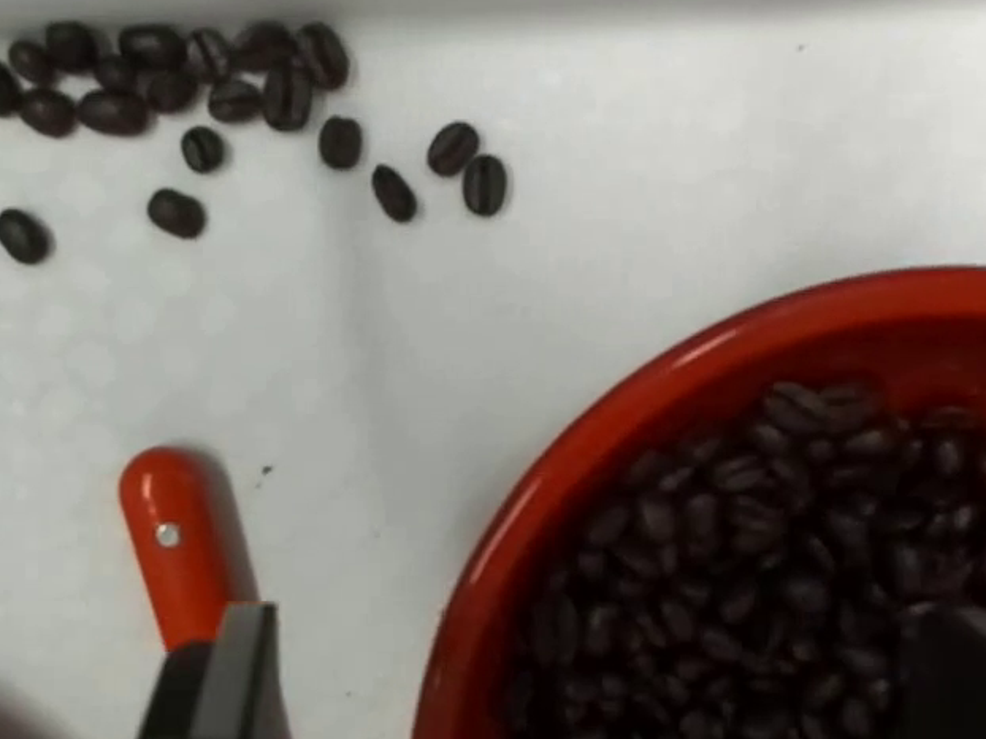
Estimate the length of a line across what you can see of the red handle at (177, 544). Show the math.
True size: about 1.6 cm
Edge pixels: (136, 555), (216, 535)
Size in pixels = sqrt((216 - 136)^2 + (555 - 535)^2) = 82 px
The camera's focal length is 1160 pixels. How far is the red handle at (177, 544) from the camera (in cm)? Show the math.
Depth = focal length * true size / size in pixels = 1160 * 1.6 / 82 = 22.6 cm
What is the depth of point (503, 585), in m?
0.184
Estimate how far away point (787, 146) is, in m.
0.221
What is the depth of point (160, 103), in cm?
22.1
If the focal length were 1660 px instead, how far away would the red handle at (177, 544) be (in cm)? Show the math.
Depth = focal length * true size / size in pixels = 1660 * 1.6 / 82 = 32.4 cm
